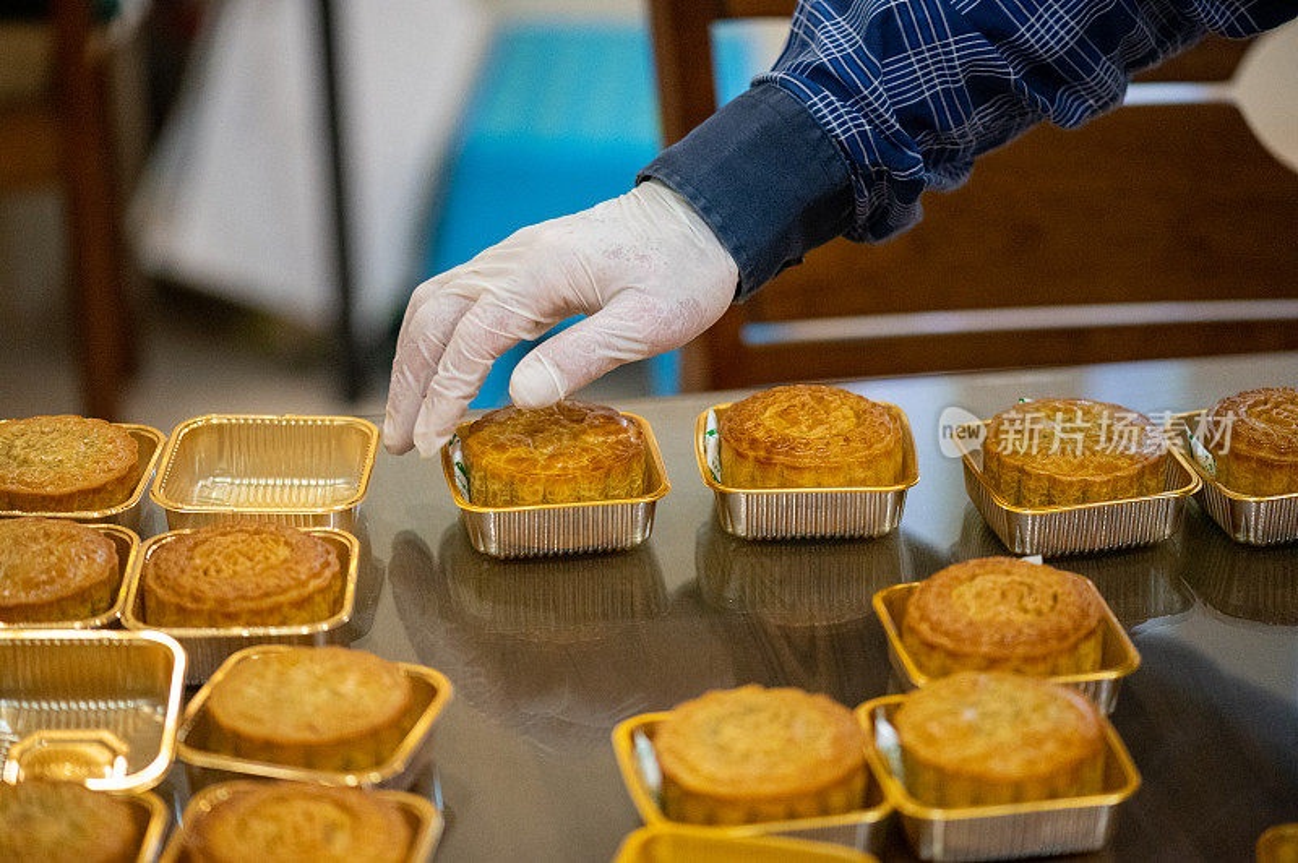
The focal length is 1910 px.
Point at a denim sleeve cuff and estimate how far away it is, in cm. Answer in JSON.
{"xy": [761, 182], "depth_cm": 83.1}
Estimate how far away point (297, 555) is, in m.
0.731
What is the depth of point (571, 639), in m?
0.747
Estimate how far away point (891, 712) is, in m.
0.663
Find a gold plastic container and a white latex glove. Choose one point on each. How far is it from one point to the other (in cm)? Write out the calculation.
Gold plastic container: at (369, 777), depth ≈ 62.7 cm
White latex glove: at (552, 284), depth ≈ 81.7 cm
Gap in the image plane ≈ 18.3 cm
Depth gap = 81.7 − 62.7 = 19.0 cm
Distance = √(gap in the image plane² + depth gap²) = √(18.3² + 19.0²) = 26.4 cm
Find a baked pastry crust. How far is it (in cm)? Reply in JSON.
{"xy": [760, 756], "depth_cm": 62.6}
